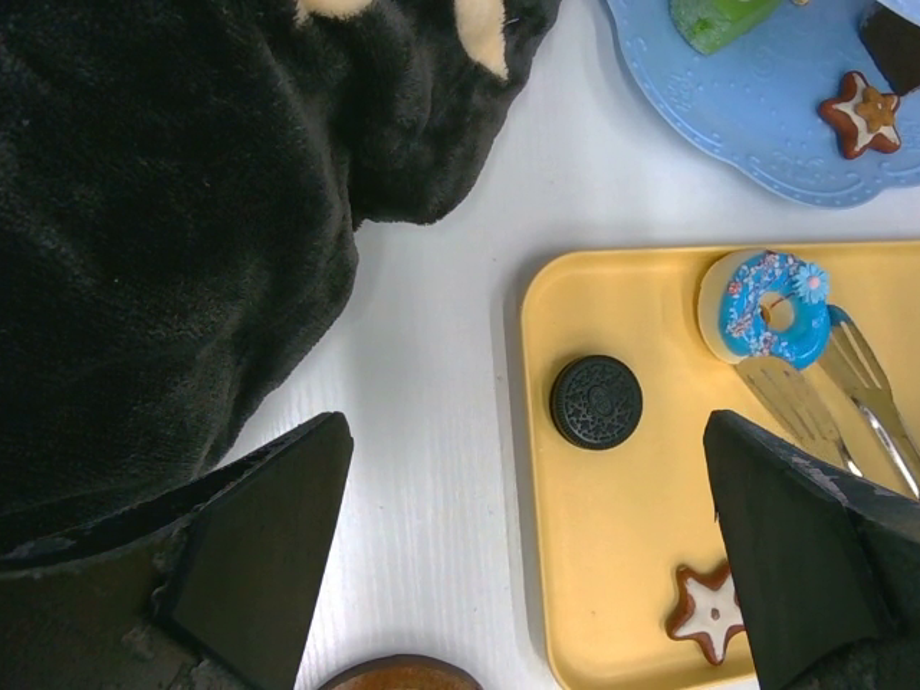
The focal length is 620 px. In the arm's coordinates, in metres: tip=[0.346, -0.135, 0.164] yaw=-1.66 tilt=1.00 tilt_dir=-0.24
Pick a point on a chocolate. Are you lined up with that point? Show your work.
Chocolate: pixel (916, 56)
Where the gripper would land if lowered vertically: (460, 417)
Gap right in the image ≈ 0.250 m
Gap up in the image ≈ 0.197 m
Image right, in the arm's axes = (cos(yaw), sin(yaw)) = (cos(-1.66), sin(-1.66)) = (-0.089, -0.996)
Image up, in the arm's axes = (-sin(yaw), cos(yaw)) = (0.996, -0.089)
Move = gap right · image right + gap up · image up = 0.250 · (-0.089, -0.996) + 0.197 · (0.996, -0.089) = (0.174, -0.267) m
Target = tip + move = (0.346, -0.135) + (0.174, -0.267) = (0.520, -0.402) m
Distance to move = √(0.174² + (-0.267)²) = 0.319 m
Lined up (within 0.02 m)? 0.319 ≥ 0.02, so no
